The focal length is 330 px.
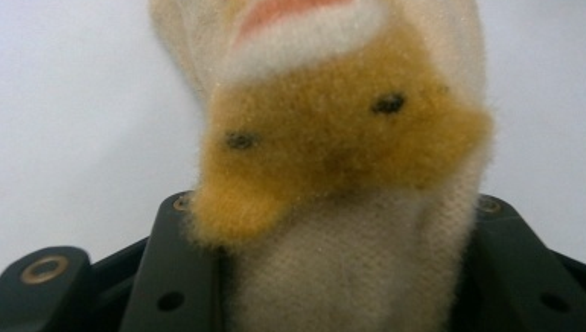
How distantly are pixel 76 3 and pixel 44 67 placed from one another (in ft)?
0.102

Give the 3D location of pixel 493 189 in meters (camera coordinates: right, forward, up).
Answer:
(0.071, 0.116, -0.008)

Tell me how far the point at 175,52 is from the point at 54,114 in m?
0.051

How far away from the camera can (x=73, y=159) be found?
11.9cm

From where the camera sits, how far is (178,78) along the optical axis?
127 mm

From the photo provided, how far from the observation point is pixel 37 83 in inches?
4.98

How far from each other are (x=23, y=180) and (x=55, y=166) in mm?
11

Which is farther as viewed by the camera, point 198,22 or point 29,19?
point 29,19

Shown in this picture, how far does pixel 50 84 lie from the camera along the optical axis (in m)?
0.126

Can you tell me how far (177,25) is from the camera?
117 mm

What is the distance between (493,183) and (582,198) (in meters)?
0.032

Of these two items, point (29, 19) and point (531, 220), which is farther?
point (29, 19)

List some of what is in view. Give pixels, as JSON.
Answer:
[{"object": "glove", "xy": [340, 137]}]

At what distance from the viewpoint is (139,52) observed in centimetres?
13.0

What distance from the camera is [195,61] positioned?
4.31 inches

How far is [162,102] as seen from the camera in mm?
125

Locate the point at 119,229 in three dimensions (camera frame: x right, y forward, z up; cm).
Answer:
(-5.9, 11.2, -2.1)
